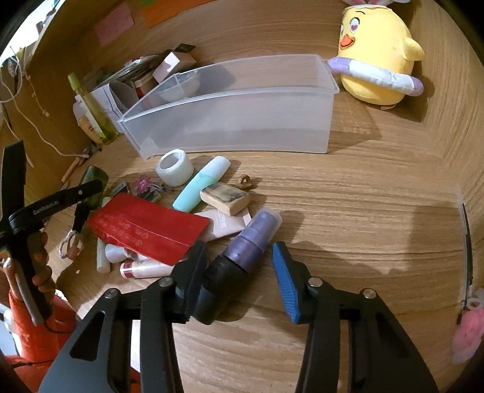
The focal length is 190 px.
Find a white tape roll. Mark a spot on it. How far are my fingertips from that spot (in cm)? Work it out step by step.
Where the fingertips would meet: pixel (240, 252), depth ≈ 12.9 cm
White tape roll: pixel (175, 169), depth ≈ 18.3 cm
Forward = object depth − fingertip depth = 18.3 − 12.9 = 5.4 cm
Right of the fingertips ≈ -6.6 cm
Down from the fingertips ≈ -6.9 cm
Total distance = √(forward² + right² + down²) = √(5.4² + (-6.6)² + (-6.9)²) = 11.0 cm
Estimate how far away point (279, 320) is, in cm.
10.2
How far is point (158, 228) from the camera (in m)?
0.138
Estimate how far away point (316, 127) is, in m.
0.152
